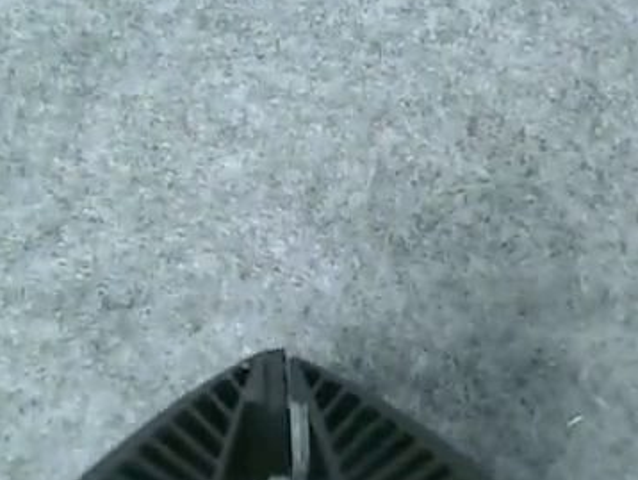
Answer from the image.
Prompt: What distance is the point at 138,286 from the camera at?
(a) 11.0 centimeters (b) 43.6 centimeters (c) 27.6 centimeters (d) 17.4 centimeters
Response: d

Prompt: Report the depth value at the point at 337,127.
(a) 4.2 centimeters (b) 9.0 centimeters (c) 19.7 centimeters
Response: c

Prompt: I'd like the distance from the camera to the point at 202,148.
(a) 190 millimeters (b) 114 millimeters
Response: a

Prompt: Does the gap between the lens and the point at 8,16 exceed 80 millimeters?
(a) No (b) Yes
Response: b

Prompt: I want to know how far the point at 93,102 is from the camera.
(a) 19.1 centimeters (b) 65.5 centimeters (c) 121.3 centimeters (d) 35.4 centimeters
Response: a

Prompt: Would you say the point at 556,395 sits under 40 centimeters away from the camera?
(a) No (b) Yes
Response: b

